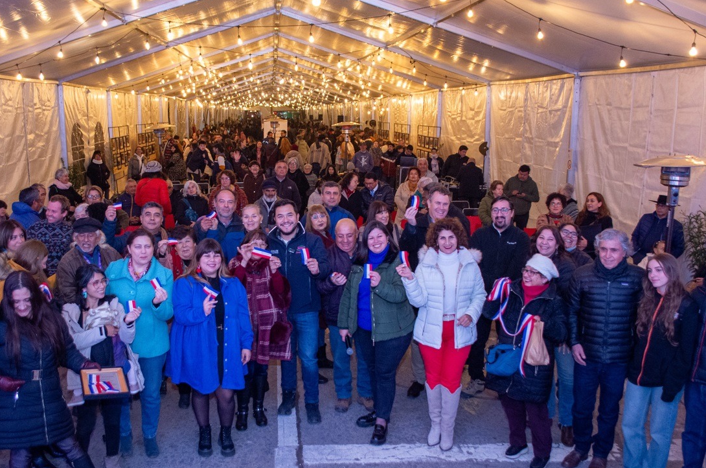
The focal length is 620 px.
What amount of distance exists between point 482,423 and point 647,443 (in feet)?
3.77

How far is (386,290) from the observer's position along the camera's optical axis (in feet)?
13.9

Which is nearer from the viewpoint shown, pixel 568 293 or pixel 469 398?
pixel 568 293

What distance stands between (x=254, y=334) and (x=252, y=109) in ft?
224

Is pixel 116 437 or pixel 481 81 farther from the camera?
pixel 481 81

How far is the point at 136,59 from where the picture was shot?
14.3 m

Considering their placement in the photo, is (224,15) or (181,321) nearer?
(181,321)

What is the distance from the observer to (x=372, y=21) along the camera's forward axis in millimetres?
11884

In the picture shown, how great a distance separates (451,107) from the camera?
18.7 meters

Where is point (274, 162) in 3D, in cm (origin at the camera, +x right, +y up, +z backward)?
(-186, 169, -1450)

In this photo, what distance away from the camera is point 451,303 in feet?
14.1

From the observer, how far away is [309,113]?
61395mm

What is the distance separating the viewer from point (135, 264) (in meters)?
4.00

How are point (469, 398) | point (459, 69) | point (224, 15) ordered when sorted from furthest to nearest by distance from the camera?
point (459, 69) > point (224, 15) > point (469, 398)

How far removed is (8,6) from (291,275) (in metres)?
4.97

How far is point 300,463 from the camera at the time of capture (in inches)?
164

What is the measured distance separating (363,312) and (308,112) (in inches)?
2362

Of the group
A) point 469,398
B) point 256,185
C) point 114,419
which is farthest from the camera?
point 256,185

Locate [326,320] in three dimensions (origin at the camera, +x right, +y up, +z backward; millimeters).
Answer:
(-218, -713, -5062)

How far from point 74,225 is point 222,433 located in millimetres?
1849

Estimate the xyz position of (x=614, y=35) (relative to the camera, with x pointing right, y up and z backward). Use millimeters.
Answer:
(3259, 2474, -7921)

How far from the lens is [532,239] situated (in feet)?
16.8

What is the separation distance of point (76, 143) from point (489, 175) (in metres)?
10.1
